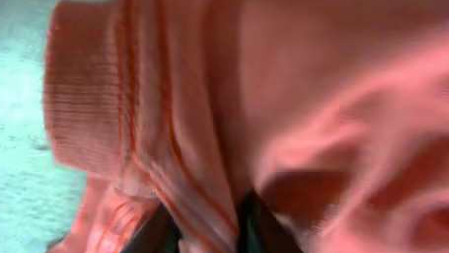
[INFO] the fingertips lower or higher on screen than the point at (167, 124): lower
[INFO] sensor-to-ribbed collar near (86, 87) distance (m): 0.08
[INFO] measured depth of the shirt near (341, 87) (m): 0.09
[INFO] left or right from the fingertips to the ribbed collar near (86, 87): left
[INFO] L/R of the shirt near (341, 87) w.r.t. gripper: right
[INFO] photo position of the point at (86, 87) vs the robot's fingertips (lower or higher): higher
